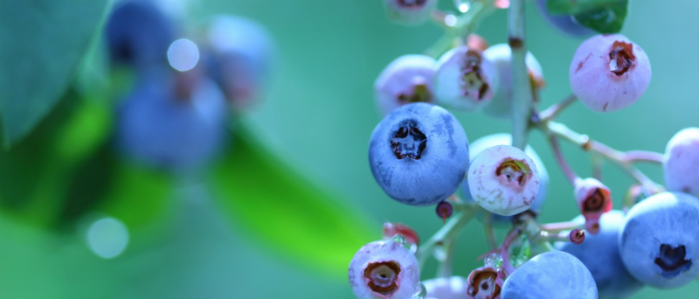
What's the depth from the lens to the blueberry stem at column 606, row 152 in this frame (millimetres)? 117 mm.
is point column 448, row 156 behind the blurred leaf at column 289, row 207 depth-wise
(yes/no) No.
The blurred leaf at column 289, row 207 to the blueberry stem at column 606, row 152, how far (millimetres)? 62 mm.
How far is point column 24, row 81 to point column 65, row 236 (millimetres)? 47 mm.
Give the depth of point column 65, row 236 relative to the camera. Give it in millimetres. 150 mm.
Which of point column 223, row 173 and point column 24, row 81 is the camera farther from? Point column 223, row 173.
